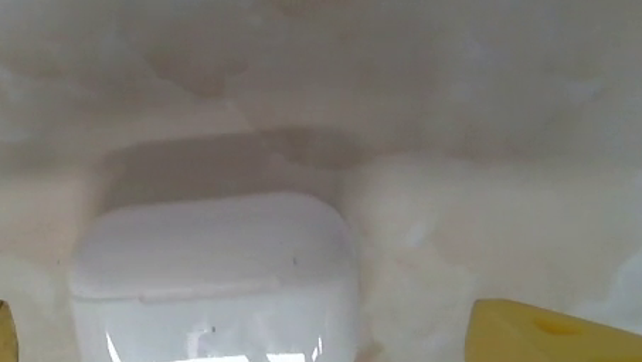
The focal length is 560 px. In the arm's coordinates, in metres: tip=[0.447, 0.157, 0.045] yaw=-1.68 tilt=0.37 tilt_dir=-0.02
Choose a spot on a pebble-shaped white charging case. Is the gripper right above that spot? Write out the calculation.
Pebble-shaped white charging case: pixel (217, 293)
Going straight down, the gripper lands at: (243, 292)
Offset right in the picture ~ -0.005 m
Offset up in the picture ~ 0.000 m
Picture right, in the arm's axes = (cos(yaw), sin(yaw)) = (cos(-1.68), sin(-1.68)) = (-0.109, -0.994)
Picture up, in the arm's axes = (-sin(yaw), cos(yaw)) = (0.994, -0.109)
Move = offset right * picture right + offset up * picture up = -0.005 * (-0.109, -0.994) + 0.000 * (0.994, -0.109) = (0.001, 0.005) m
New position = tip + move = (0.447, 0.157) + (0.001, 0.005) = (0.448, 0.162) m
Length of the move = sqrt(0.001**2 + 0.005**2) = 0.005 m
Lined up (within 0.02 m)? 0.005 < 0.02, so yes
